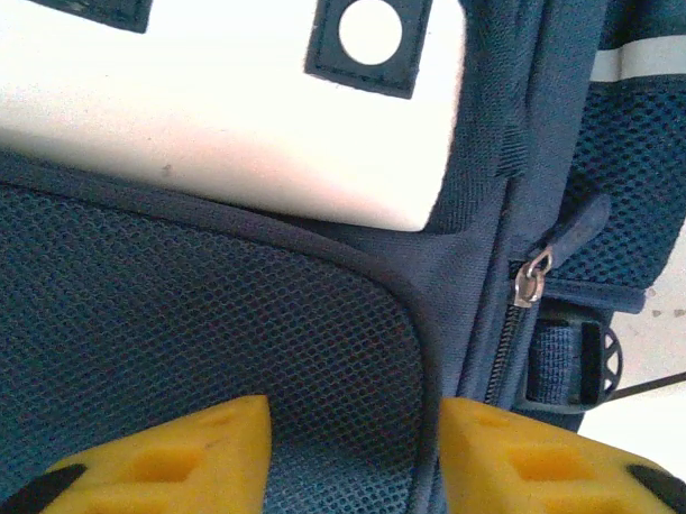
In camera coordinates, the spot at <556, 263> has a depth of 129 mm.
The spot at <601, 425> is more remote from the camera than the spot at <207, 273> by 100 mm.
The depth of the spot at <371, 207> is 105 mm.
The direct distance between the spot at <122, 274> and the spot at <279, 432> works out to 49 mm.
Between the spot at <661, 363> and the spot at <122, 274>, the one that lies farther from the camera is the spot at <661, 363>.
